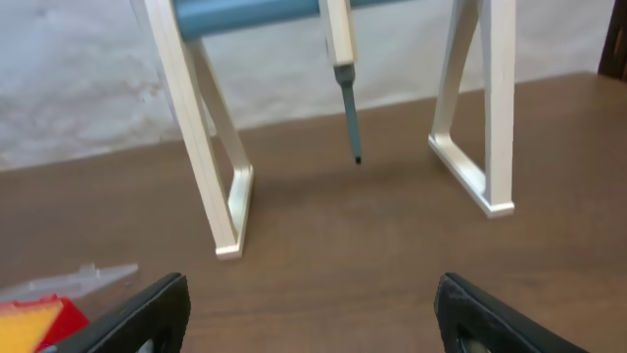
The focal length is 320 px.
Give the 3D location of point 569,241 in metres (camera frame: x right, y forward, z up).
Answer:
(0.236, 0.291, -0.057)

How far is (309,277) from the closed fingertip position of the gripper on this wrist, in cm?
21.6

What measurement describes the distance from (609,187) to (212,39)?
583 mm

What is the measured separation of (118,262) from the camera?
364 millimetres

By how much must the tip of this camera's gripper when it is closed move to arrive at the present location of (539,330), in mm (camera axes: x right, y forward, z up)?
(44, -37, 1)

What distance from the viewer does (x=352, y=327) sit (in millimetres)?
257

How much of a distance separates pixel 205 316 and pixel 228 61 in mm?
432

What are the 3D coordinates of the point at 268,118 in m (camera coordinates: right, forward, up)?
(-0.082, 0.617, 0.117)

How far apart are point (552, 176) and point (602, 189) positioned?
45mm

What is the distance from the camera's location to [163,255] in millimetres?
363

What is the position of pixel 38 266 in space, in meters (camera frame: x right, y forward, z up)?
(-0.327, 0.381, -0.104)

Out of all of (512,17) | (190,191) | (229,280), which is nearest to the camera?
(512,17)

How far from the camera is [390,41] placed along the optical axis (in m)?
0.564

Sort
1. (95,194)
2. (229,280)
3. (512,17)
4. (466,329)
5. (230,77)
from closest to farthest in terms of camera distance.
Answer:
(466,329) → (512,17) → (229,280) → (95,194) → (230,77)

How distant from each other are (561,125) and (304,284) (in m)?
0.439

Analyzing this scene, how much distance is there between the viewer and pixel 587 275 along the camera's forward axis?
26.1 cm

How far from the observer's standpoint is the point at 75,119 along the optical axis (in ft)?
1.949

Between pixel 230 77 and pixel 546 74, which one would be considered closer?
pixel 230 77

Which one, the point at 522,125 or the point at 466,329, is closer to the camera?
the point at 466,329

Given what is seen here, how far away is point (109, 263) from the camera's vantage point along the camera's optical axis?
366 millimetres

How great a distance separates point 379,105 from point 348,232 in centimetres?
34.9

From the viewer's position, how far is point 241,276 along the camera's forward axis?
1.053 ft

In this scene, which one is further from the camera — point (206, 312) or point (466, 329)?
point (206, 312)

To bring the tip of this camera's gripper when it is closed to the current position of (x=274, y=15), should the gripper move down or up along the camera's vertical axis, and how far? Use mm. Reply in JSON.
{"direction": "up", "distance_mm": 168}

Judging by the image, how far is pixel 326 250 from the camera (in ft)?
1.085

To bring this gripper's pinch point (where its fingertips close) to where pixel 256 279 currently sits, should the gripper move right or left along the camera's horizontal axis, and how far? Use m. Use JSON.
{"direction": "left", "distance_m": 0.055}

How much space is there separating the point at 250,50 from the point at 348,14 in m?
0.344
